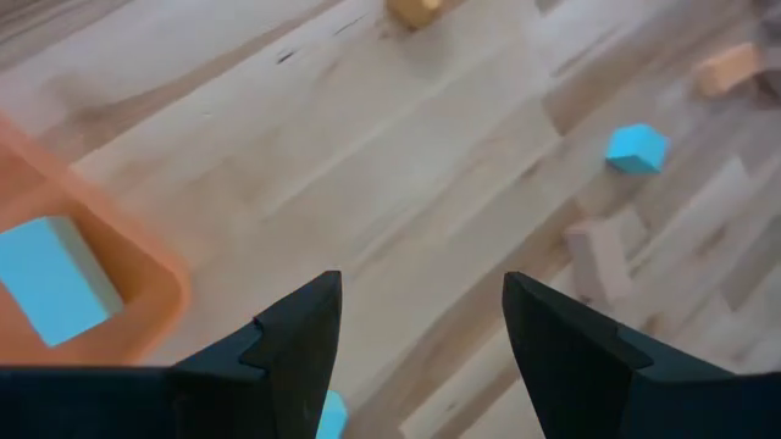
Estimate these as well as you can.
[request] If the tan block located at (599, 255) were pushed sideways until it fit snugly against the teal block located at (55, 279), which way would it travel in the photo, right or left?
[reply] Left.
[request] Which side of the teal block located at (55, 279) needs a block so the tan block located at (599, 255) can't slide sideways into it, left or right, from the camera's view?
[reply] Right.
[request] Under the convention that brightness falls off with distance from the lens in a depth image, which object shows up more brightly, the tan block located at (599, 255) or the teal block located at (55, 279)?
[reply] The teal block.
